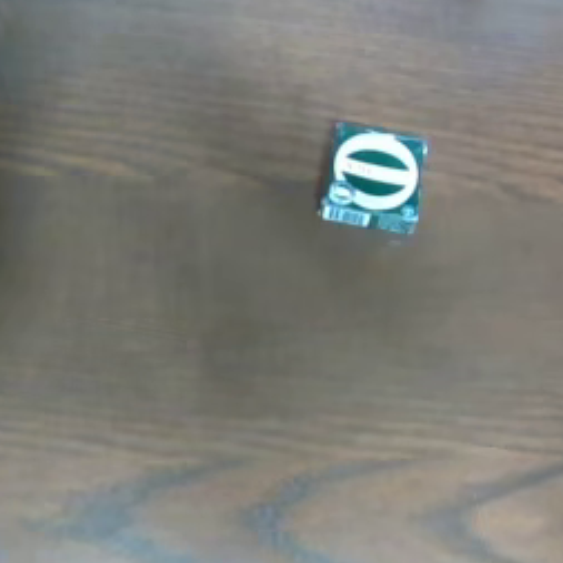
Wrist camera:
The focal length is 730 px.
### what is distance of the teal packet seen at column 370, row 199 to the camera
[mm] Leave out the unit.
476

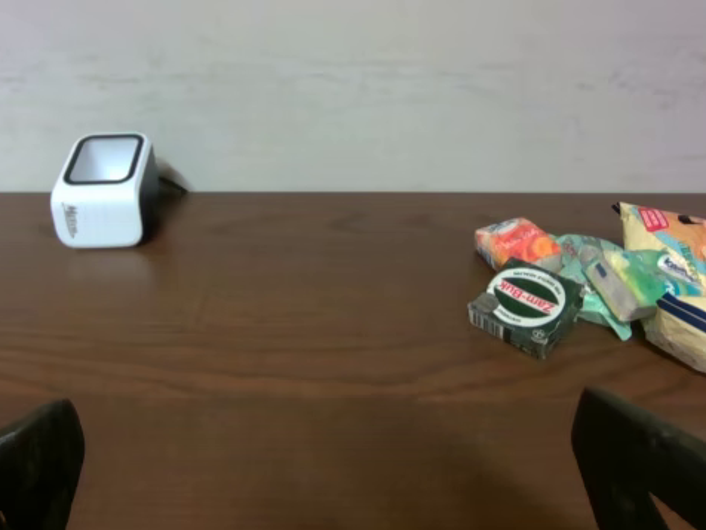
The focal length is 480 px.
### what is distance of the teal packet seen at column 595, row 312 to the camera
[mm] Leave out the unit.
381

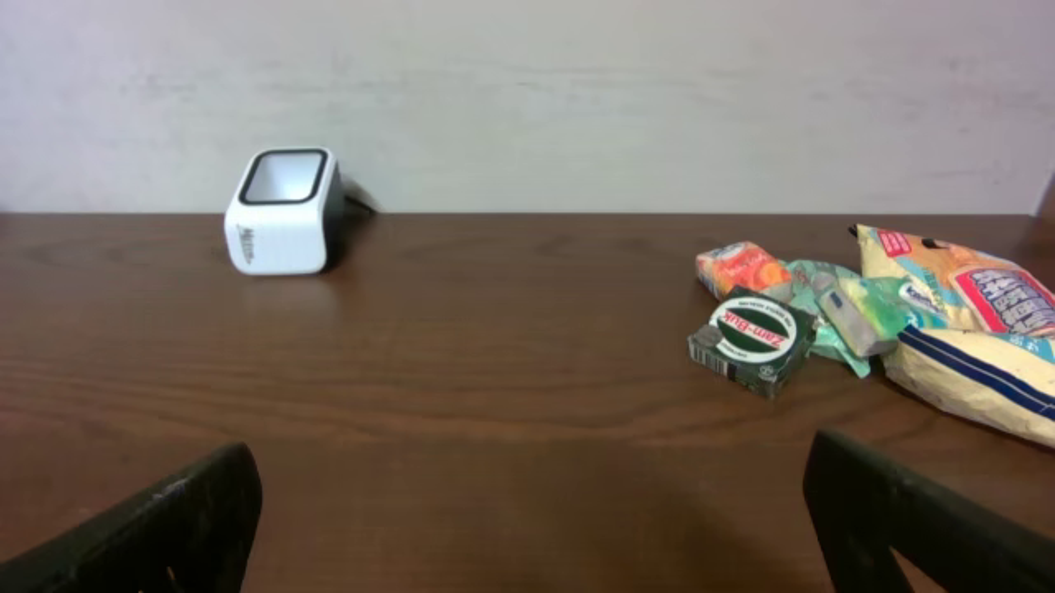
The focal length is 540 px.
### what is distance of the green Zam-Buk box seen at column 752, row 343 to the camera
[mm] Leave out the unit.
357

